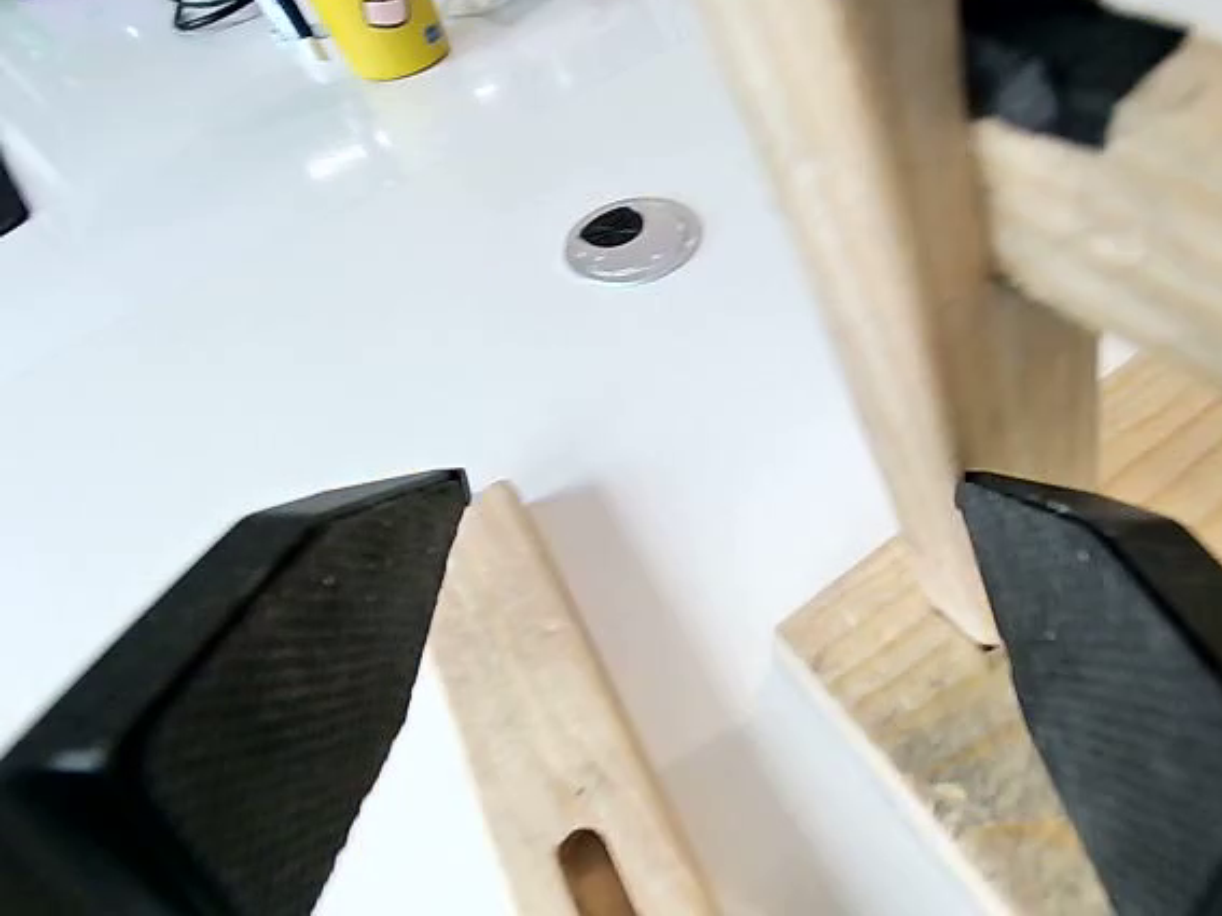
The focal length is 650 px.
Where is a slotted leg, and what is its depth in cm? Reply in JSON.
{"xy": [537, 744], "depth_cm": 14.2}
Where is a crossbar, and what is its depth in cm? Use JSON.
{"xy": [1207, 248], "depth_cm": 6.0}
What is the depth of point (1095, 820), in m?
0.07
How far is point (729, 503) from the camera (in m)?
0.19
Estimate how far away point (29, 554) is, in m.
0.22
